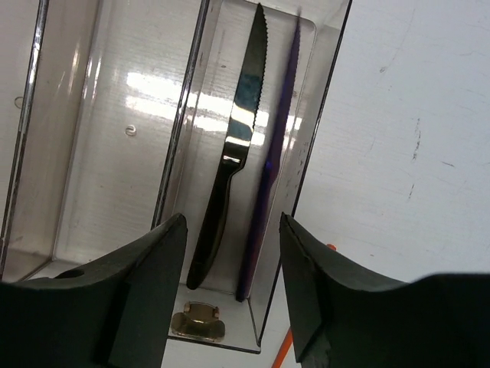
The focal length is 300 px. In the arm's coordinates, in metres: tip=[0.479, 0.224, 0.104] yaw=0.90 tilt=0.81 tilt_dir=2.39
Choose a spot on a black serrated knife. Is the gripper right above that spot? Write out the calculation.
Black serrated knife: pixel (240, 126)
Going straight down, the gripper lands at: (228, 200)
Offset right in the picture ~ 0.009 m
Offset up in the picture ~ 0.057 m
Picture right, in the arm's axes = (cos(yaw), sin(yaw)) = (cos(0.90), sin(0.90)) = (0.622, 0.783)
Picture up, in the arm's axes = (-sin(yaw), cos(yaw)) = (-0.783, 0.622)
Move = offset right * picture right + offset up * picture up = 0.009 * (0.622, 0.783) + 0.057 * (-0.783, 0.622) = (-0.039, 0.043) m
Target = tip + move = (0.479, 0.224) + (-0.039, 0.043) = (0.440, 0.267) m
Length of the move = sqrt((-0.039)**2 + 0.043**2) = 0.058 m
Lined up (within 0.02 m)? 0.058 >= 0.02, so no
